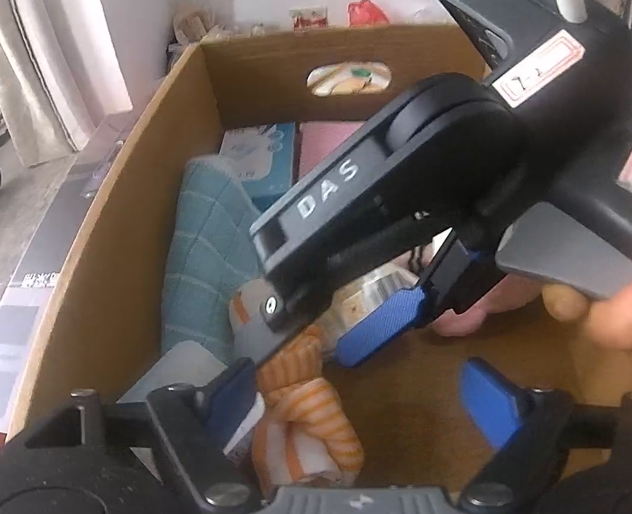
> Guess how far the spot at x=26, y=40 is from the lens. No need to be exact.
114 cm
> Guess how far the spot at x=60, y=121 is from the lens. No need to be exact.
138 cm
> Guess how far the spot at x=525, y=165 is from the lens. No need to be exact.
13 cm
